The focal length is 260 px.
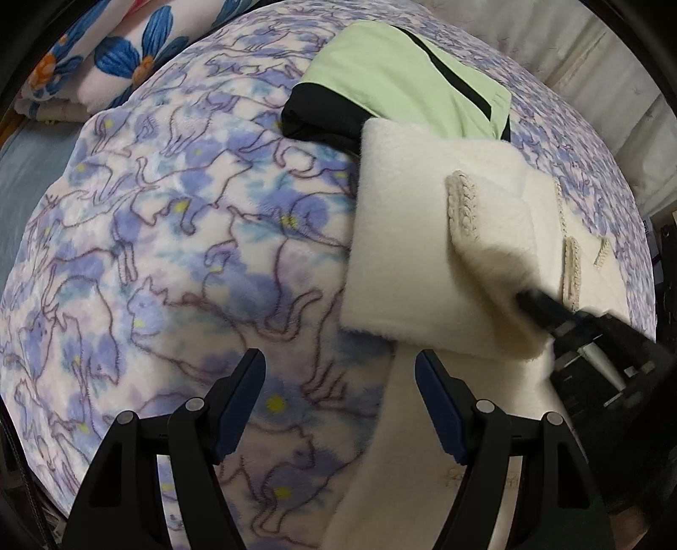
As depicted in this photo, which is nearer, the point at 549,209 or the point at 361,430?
the point at 361,430

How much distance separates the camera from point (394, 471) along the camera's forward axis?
0.508ft

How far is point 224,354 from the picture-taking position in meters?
0.169

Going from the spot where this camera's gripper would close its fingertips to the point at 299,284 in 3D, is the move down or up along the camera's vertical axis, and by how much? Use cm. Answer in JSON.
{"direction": "up", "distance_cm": 3.6}

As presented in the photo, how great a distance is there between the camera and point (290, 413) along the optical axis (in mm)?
166

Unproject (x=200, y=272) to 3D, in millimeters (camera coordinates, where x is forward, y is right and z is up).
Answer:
(180, -104, 11)

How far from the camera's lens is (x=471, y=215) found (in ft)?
0.579

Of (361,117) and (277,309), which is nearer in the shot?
(277,309)

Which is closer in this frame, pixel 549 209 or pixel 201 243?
pixel 201 243

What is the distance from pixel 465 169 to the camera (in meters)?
0.218

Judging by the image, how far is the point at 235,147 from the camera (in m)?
0.214

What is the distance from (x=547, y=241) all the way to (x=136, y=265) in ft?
1.465

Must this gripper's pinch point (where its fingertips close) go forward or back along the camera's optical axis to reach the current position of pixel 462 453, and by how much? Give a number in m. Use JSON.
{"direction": "back", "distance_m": 0.070}

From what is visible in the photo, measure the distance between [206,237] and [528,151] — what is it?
484 mm

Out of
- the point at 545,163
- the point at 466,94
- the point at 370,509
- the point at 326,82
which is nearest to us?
the point at 370,509

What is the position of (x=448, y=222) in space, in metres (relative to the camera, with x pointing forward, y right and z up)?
(0.180, 0.084, 0.048)

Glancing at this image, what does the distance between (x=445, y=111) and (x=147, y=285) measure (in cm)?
35.9

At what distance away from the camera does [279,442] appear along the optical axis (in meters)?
0.158

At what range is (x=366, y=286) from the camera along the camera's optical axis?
171 millimetres

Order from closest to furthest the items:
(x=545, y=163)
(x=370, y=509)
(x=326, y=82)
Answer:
1. (x=370, y=509)
2. (x=326, y=82)
3. (x=545, y=163)

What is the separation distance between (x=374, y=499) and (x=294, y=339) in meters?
0.140

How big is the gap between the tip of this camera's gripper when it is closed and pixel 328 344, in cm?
5.4

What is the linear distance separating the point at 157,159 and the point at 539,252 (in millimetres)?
440

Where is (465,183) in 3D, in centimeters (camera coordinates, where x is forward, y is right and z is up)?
(18.2, 10.4, 8.4)

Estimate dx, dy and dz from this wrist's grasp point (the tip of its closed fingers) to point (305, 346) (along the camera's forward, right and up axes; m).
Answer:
(0.050, -0.022, -0.007)

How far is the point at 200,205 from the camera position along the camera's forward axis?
0.636ft

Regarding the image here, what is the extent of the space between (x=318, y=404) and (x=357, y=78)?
1.022 feet
